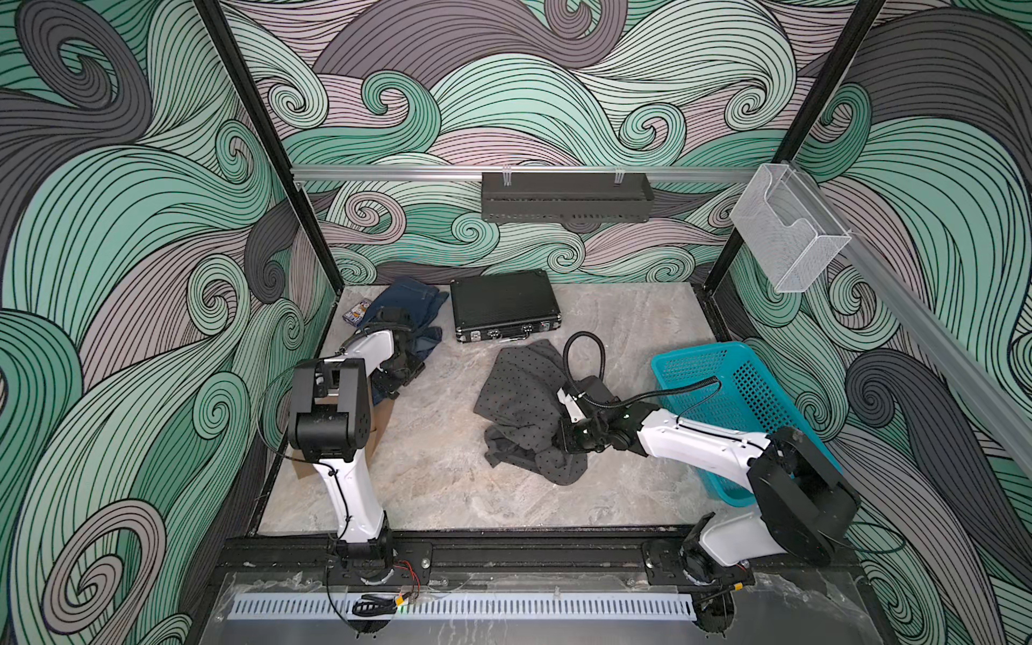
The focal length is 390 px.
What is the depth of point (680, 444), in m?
0.553
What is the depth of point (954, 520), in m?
0.601
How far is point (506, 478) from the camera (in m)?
0.856
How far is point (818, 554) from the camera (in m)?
0.428
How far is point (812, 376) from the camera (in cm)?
87.7
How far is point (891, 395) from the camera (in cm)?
69.8
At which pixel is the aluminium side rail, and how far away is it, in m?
(932, 332), 0.598 m
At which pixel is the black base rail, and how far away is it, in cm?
(831, 559), 42.1 cm
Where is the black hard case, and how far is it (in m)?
(502, 304), 1.129 m
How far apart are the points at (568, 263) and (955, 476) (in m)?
0.899
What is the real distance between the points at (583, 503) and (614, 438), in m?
0.268
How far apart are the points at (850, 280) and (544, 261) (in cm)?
72.6
